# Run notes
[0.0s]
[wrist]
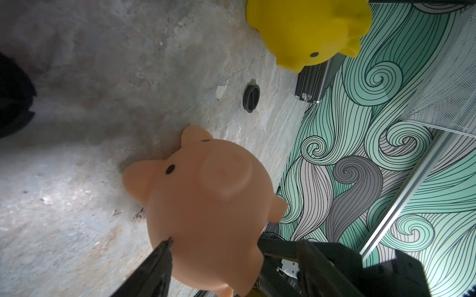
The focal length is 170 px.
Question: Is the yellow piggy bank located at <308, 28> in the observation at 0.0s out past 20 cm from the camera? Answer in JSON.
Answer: {"value": false}

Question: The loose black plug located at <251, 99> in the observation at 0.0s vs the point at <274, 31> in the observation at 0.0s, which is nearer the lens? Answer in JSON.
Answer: {"value": "point at <274, 31> in the observation at 0.0s"}

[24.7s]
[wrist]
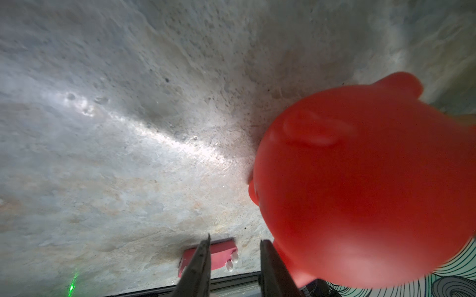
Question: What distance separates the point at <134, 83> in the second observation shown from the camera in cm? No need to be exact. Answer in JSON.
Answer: {"value_cm": 8}

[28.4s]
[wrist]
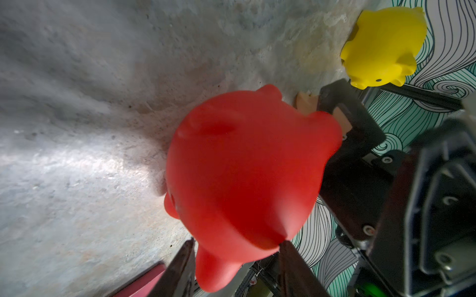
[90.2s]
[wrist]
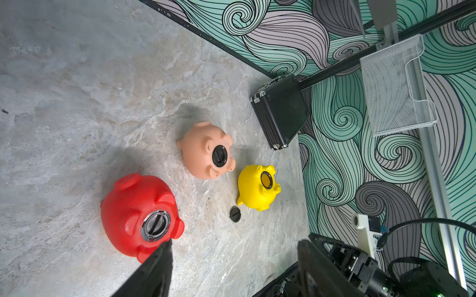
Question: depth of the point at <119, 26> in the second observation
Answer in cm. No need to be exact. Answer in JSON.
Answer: {"value_cm": 7}

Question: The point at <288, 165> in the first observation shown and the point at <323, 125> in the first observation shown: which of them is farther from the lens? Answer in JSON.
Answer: {"value": "point at <288, 165> in the first observation shown"}

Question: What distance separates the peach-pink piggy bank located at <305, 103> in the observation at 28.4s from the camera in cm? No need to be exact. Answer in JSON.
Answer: {"value_cm": 25}

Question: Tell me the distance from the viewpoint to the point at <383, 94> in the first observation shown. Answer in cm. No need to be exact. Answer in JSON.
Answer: {"value_cm": 57}

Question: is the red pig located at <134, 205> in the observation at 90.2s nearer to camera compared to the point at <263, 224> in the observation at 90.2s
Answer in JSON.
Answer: {"value": true}

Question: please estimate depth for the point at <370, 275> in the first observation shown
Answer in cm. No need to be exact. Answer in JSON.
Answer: {"value_cm": 12}

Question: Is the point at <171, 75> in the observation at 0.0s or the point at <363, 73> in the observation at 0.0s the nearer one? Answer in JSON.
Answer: {"value": "point at <171, 75> in the observation at 0.0s"}

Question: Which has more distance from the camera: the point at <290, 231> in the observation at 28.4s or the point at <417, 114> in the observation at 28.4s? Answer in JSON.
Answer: {"value": "point at <417, 114> in the observation at 28.4s"}

